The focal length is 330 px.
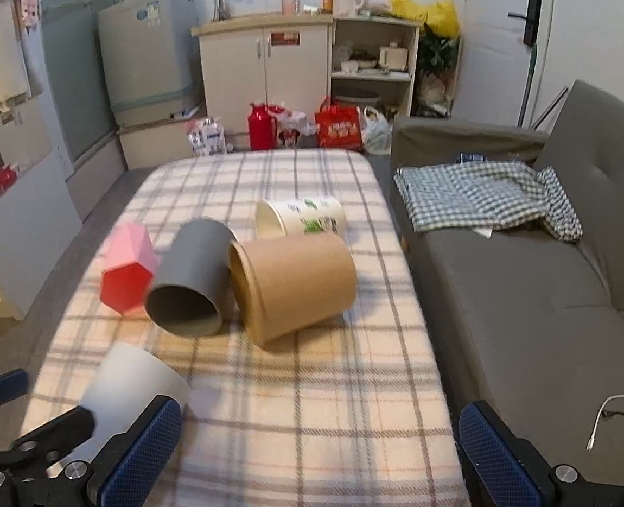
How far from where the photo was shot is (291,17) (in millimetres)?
1446

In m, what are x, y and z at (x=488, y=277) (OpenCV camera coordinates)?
(0.369, 0.040, 0.631)

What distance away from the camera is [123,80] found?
149.5 cm

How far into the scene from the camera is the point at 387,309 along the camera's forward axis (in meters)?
0.312

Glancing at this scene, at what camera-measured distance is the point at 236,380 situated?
0.256 m

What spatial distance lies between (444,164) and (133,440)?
111.1 centimetres

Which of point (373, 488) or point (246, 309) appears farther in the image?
point (246, 309)

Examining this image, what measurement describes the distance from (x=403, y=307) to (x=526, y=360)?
350mm

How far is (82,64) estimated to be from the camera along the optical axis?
1.271 m

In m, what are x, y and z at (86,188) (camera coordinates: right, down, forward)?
(-1.187, -0.391, 1.458)

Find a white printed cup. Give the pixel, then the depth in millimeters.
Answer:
[300,215], 330 millimeters

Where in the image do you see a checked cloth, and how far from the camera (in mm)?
(485, 193), 810 mm

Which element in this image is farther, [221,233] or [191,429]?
[221,233]

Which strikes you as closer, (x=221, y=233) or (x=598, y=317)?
(x=221, y=233)

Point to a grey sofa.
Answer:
(593,286)

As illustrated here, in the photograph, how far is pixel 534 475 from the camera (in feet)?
0.178

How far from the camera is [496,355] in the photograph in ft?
1.602

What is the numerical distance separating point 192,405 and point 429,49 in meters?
2.090

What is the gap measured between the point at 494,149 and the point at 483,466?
1.131 meters

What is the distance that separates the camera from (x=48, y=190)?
1.124 metres
